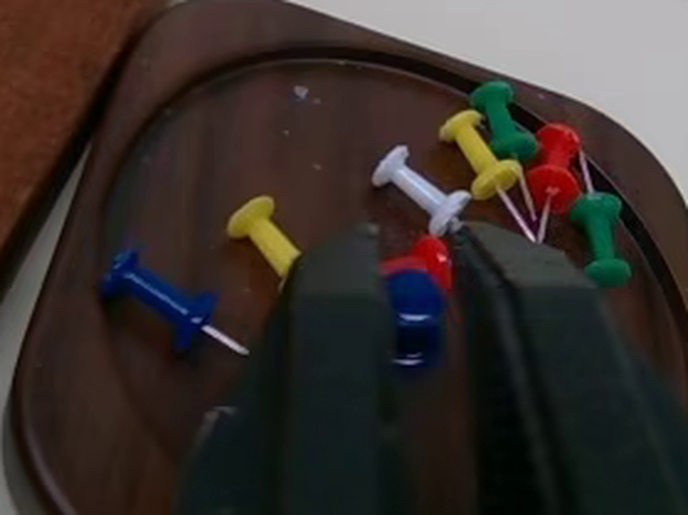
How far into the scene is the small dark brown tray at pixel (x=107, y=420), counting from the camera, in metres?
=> Estimated at 0.106 metres.
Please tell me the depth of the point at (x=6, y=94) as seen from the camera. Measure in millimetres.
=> 118 millimetres.
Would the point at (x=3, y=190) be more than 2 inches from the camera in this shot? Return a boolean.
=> True
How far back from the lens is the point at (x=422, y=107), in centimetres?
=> Its depth is about 15.6 centimetres.
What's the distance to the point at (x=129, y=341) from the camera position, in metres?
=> Roughly 0.112 metres from the viewpoint.
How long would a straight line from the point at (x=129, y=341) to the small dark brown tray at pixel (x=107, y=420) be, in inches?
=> ~0.4 inches
